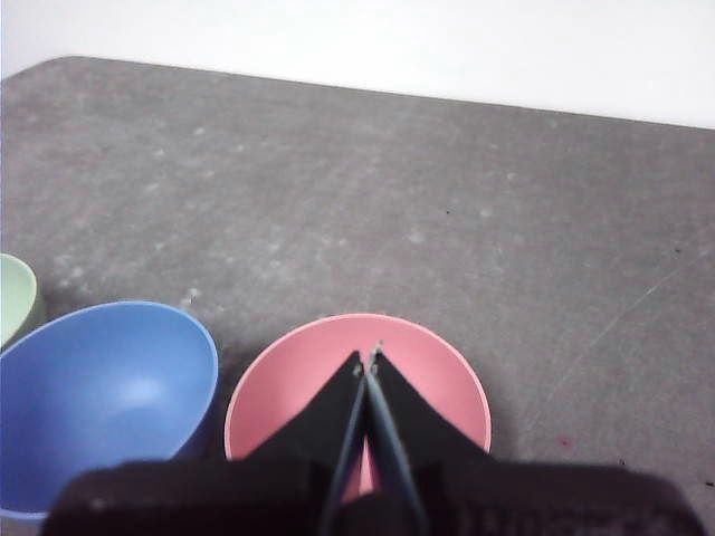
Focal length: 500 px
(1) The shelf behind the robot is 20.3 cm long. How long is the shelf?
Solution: The shelf is 20.3 cm long.
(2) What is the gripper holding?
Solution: The gripper doesn't appear to be holding anything.
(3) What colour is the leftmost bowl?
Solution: The leftmost bowl is light green.
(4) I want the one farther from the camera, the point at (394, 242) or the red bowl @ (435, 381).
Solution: The point at (394, 242).
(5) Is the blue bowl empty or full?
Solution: It looks empty.
